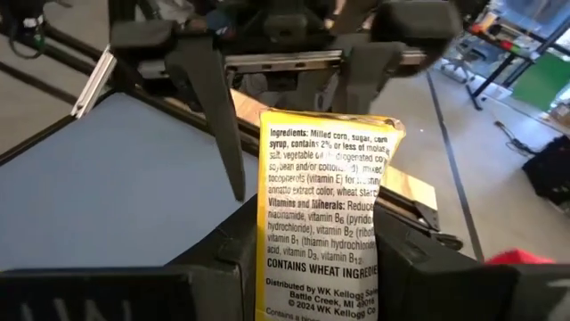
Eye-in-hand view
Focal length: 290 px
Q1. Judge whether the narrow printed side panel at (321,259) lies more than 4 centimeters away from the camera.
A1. yes

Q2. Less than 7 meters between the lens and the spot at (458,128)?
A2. yes

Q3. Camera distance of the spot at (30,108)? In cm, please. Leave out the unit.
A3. 150.6

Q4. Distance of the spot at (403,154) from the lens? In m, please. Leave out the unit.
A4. 2.540

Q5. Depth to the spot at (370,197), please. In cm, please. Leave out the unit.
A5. 7.8

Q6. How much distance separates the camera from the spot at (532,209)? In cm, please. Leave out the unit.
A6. 263.0

